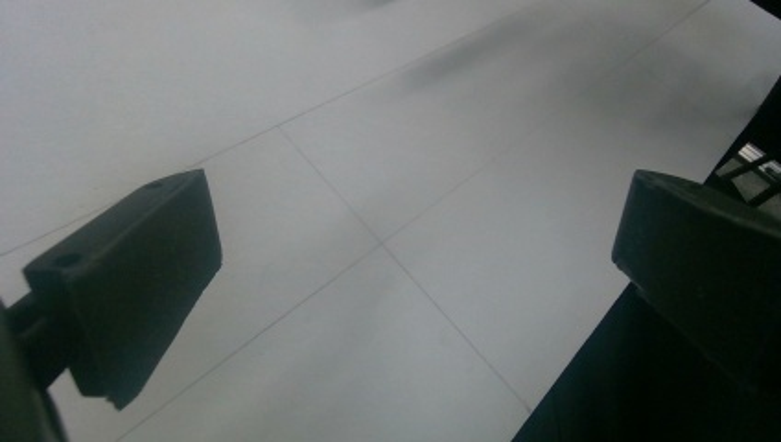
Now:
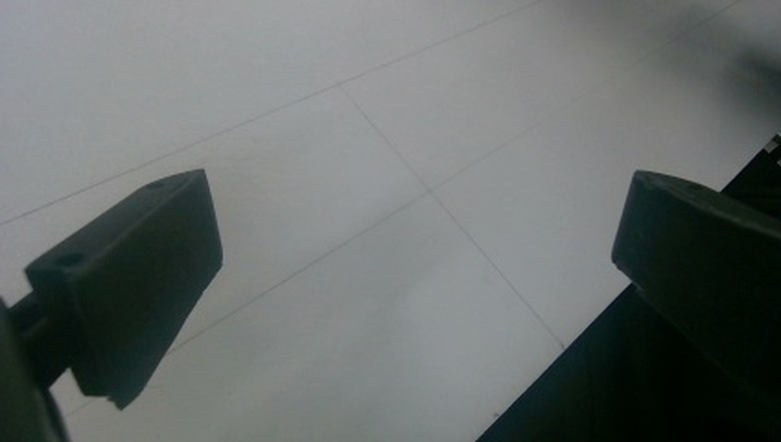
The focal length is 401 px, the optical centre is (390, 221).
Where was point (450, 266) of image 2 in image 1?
[405, 328]
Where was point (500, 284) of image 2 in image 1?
[459, 344]
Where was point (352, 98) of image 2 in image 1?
[292, 140]
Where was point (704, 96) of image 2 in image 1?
[654, 121]
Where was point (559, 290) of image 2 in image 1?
[521, 344]
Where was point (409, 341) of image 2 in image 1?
[362, 423]
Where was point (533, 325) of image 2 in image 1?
[496, 388]
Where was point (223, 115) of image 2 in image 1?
[142, 167]
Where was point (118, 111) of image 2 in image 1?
[9, 169]
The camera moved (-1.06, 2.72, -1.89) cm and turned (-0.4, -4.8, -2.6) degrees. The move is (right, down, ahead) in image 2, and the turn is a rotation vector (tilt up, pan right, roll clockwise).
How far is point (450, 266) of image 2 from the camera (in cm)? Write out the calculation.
Same point in image 1: (405, 328)
Lens distortion: small
Corrected for the turn = (405, 328) rotated by (0.4, 4.8, 2.6) degrees = (434, 327)
Shift in y = 327 - 266 = 61 px
Pixels from centre = 327 - 221 = 106 px
Depth = (focal length × move down - pixels from centre × move ahead) / shift = (401 × 2.72 - 106 × (-1.89)) / 61 = (1090.72 - (-200.34)) / 61 = 1291.06 / 61 = 21.2 cm
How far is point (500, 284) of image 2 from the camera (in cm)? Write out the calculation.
Same point in image 1: (459, 344)
Lens distortion: small
Corrected for the turn = (459, 344) rotated by (0.4, 4.8, 2.6) degrees = (488, 347)
Shift in y = 347 - 284 = 63 px
Pixels from centre = 347 - 221 = 126 px
Depth = (focal length × move down - pixels from centre × move ahead) / shift = (401 × 2.72 - 126 × (-1.89)) / 63 = (1090.72 - (-238.14)) / 63 = 1328.86 / 63 = 21.1 cm
